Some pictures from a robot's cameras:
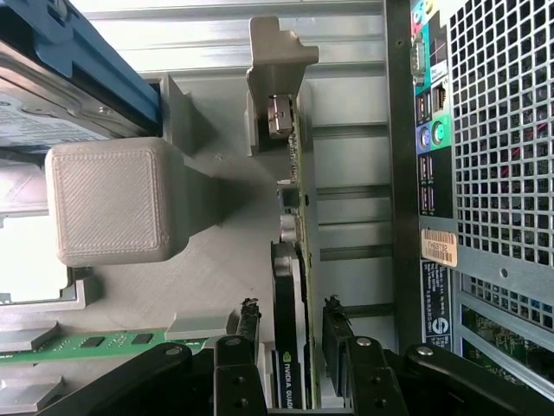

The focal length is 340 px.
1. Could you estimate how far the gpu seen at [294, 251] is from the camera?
147 mm.
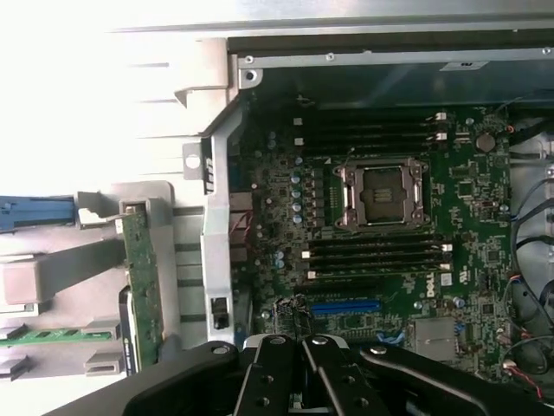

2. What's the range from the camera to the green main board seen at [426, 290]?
368 mm.
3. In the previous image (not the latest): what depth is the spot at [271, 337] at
219 mm.
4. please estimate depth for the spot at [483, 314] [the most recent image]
370 mm.
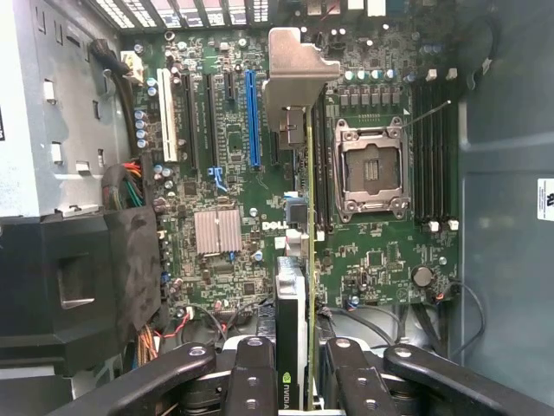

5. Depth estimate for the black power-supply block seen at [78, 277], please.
213 mm.
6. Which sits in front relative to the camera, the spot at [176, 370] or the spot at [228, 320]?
The spot at [176, 370].
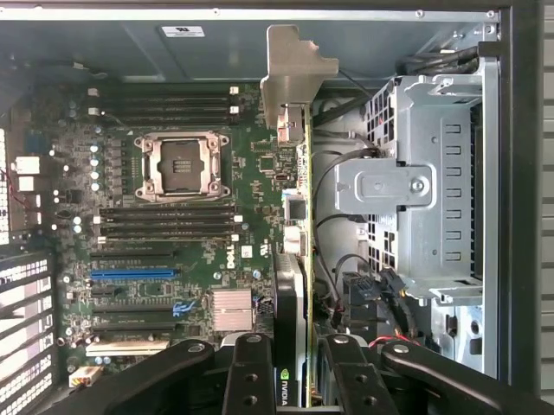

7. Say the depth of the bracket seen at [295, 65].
128 mm.
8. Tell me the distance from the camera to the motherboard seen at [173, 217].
370 mm.
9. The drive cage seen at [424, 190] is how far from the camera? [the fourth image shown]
302 mm.
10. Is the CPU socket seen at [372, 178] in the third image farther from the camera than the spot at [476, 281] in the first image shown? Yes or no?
Yes.
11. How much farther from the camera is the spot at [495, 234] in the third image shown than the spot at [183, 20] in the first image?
85 mm.
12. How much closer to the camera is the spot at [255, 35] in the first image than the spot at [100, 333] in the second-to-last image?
131 mm.
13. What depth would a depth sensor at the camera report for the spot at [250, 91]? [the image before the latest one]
328 mm.
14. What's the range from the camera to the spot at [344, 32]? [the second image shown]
369 mm.
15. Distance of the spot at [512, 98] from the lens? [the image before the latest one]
274 mm.
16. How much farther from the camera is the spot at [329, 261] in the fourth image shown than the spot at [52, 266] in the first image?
197 mm.
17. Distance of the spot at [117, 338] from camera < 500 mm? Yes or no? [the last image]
Yes.
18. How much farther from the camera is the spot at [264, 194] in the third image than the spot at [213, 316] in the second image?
133 mm.
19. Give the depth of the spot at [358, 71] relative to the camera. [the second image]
233 mm.
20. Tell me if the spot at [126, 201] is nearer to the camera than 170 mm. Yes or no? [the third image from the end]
No.
